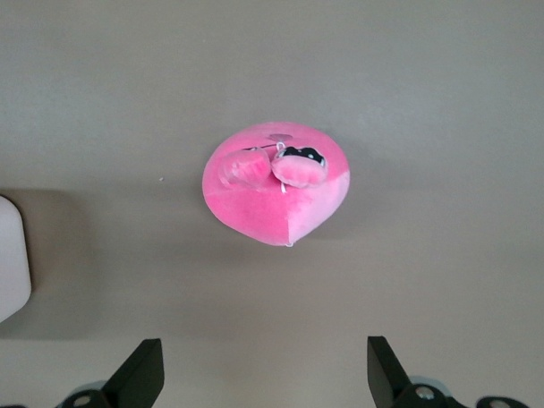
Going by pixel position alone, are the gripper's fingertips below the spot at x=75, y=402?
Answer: no
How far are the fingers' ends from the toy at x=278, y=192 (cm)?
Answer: 22.0cm
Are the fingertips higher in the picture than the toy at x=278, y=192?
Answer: no
